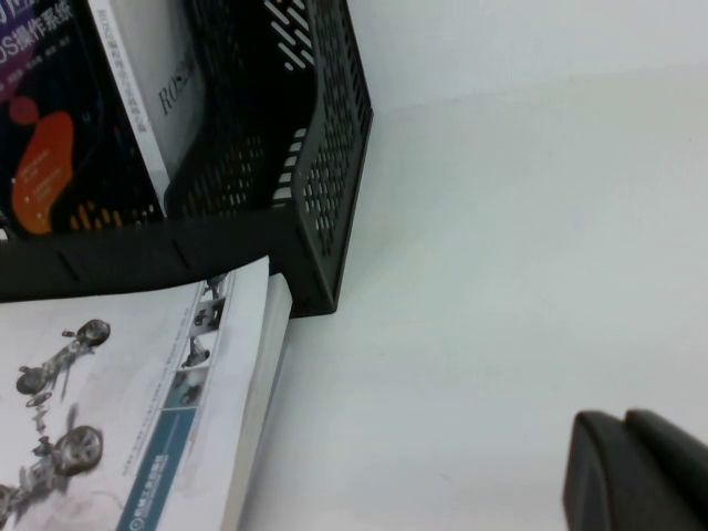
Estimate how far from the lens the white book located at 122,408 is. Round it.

0.37 metres

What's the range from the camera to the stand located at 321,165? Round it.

0.44 metres

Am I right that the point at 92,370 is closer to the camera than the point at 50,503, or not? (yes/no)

No

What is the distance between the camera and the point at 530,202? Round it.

0.48 metres

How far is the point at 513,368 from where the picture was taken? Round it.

0.38 metres

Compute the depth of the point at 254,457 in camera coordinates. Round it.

0.37 metres

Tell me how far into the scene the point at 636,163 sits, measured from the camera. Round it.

0.49 metres

